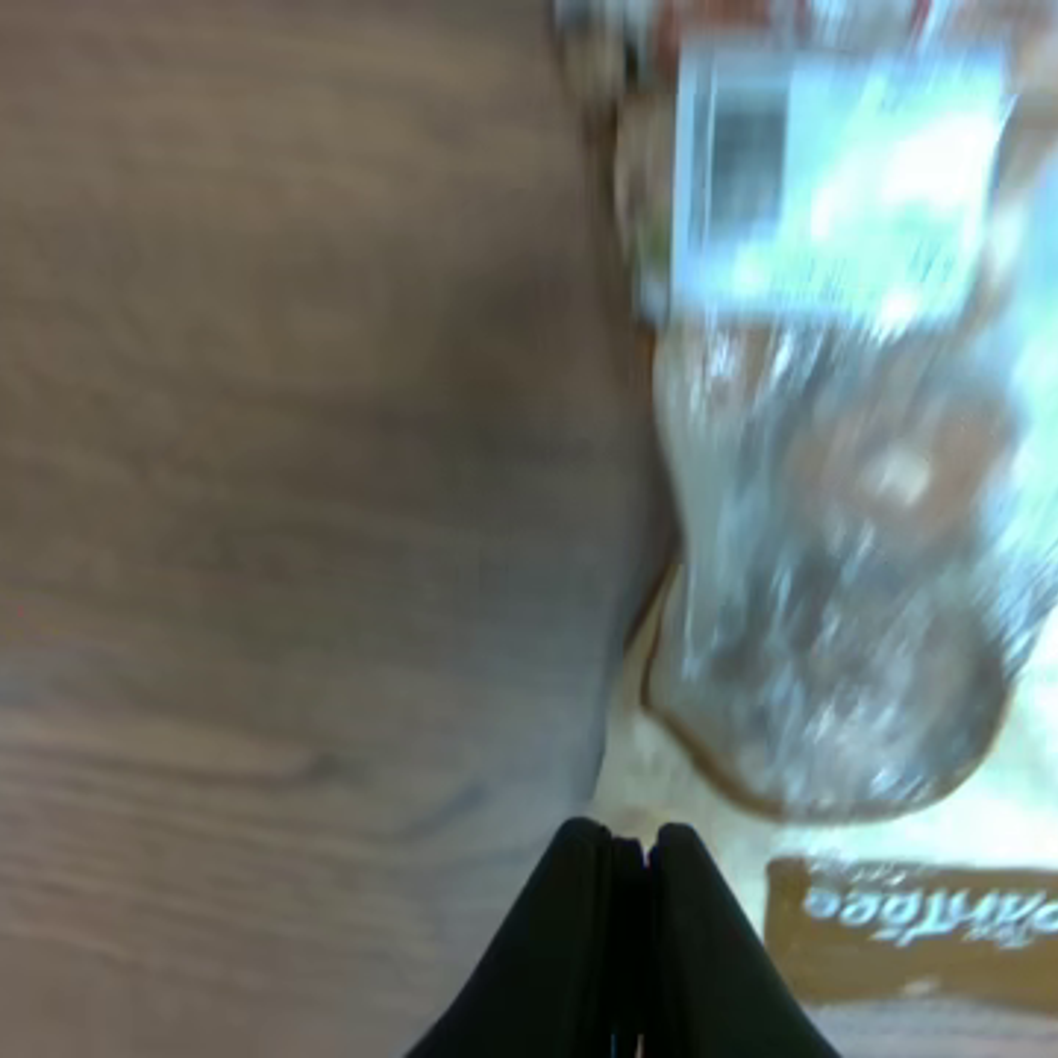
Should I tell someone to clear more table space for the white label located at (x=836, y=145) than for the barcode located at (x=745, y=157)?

yes

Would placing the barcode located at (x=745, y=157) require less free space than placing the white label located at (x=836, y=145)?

yes

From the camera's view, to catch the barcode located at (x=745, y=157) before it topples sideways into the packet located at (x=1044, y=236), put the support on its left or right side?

right

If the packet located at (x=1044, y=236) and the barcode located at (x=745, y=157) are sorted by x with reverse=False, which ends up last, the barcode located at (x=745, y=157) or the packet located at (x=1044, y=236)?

the packet

